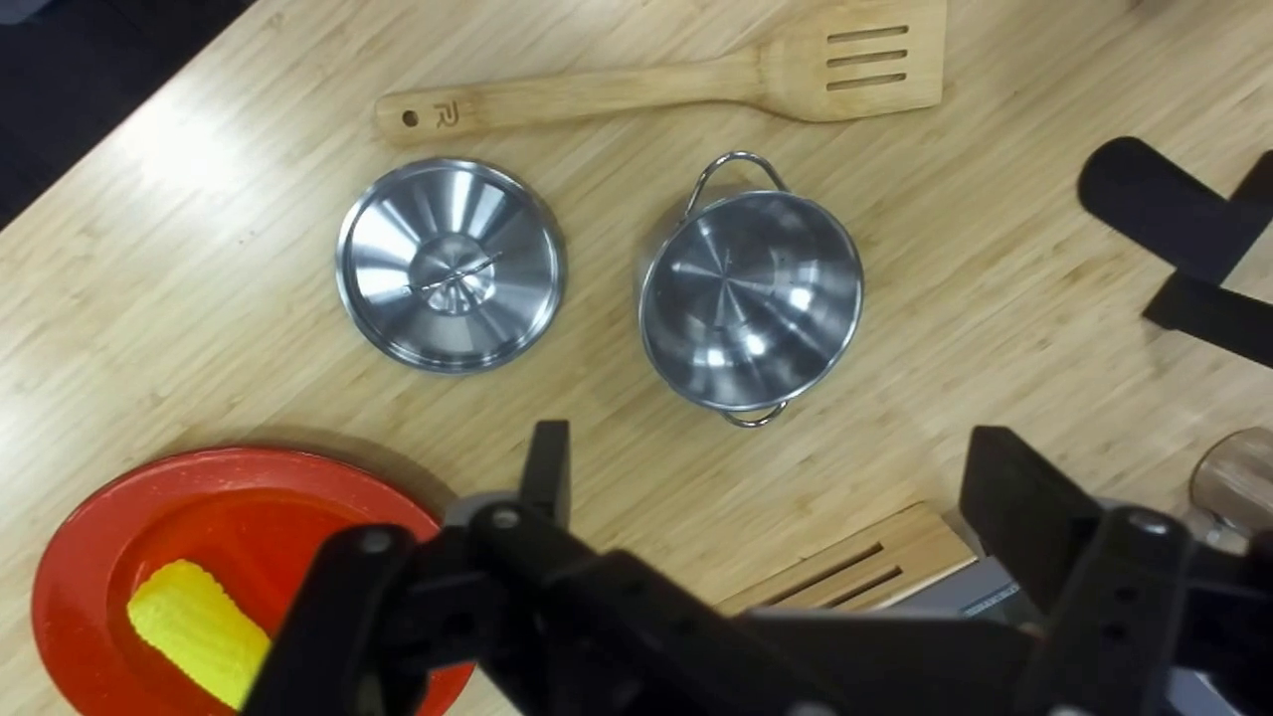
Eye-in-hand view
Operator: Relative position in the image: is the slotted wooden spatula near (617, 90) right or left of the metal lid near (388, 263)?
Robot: right
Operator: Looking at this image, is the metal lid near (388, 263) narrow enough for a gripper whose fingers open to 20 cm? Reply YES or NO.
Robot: YES
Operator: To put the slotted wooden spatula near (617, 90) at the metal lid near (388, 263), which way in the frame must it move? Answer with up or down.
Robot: down
